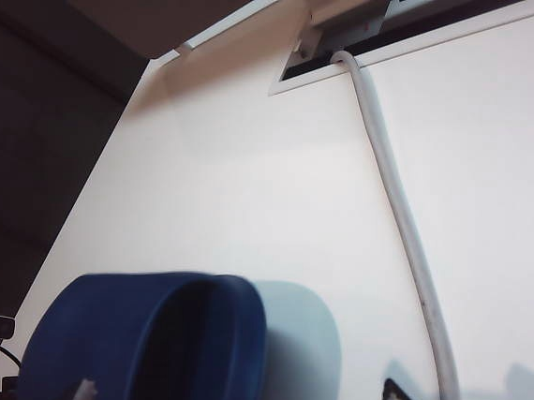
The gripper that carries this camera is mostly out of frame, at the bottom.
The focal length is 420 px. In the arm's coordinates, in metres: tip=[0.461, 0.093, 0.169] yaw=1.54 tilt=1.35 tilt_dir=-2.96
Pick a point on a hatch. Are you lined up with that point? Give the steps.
Hatch: pixel (329, 48)
Spot straight below the gripper: below the image
Gap right in the image ≈ -0.026 m
Gap up in the image ≈ 0.336 m
Image right, in the arm's axes = (cos(yaw), sin(yaw)) = (cos(1.54), sin(1.54)) = (0.031, 1.000)
Image up, in the arm's axes = (-sin(yaw), cos(yaw)) = (-1.000, 0.031)
Move = gap right · image right + gap up · image up = -0.026 · (0.031, 1.000) + 0.336 · (-1.000, 0.031) = (-0.337, -0.016) m
Target = tip + move = (0.461, 0.093) + (-0.337, -0.016) = (0.124, 0.077) m
Distance to move = √((-0.337)² + (-0.016)²) = 0.337 m
Lined up (within 0.02 m)? 0.337 ≥ 0.02, so no
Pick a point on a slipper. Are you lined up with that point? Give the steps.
Slipper: pixel (114, 348)
Spot straight below the gripper: below the image
Gap right in the image ≈ -0.124 m
Gap up in the image ≈ 0.056 m
Image right, in the arm's axes = (cos(yaw), sin(yaw)) = (cos(1.54), sin(1.54)) = (0.031, 1.000)
Image up, in the arm's axes = (-sin(yaw), cos(yaw)) = (-1.000, 0.031)
Move = gap right · image right + gap up · image up = -0.124 · (0.031, 1.000) + 0.056 · (-1.000, 0.031) = (-0.060, -0.122) m
Target = tip + move = (0.461, 0.093) + (-0.060, -0.122) = (0.401, -0.029) m
Distance to move = √((-0.060)² + (-0.122)²) = 0.136 m
Lined up (within 0.02 m)? 0.136 ≥ 0.02, so no
